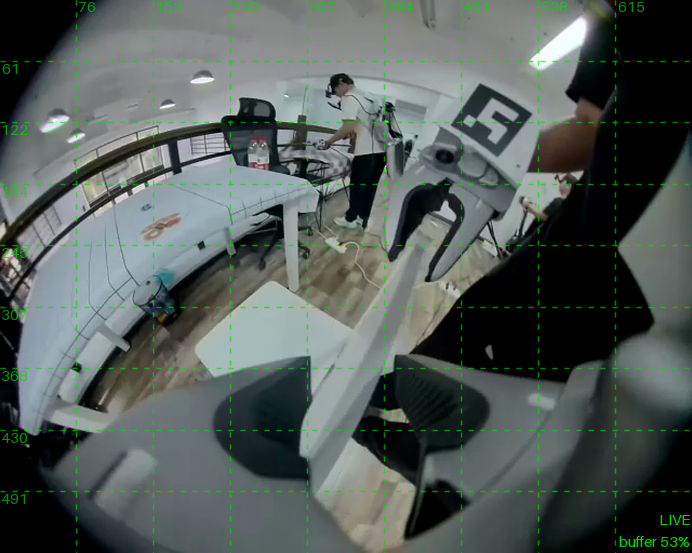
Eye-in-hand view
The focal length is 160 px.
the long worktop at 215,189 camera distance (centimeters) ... 44.4
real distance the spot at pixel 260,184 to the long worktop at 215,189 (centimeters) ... 16.9
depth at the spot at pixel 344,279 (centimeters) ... 127.5
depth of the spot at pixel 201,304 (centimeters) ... 86.6
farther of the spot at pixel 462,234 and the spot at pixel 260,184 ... spot at pixel 260,184
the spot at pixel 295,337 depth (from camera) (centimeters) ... 50.1
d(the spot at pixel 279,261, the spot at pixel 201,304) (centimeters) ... 65.8
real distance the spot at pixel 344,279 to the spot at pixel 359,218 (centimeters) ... 87.7
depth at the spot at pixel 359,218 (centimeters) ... 180.1
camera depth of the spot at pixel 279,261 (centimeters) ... 126.9
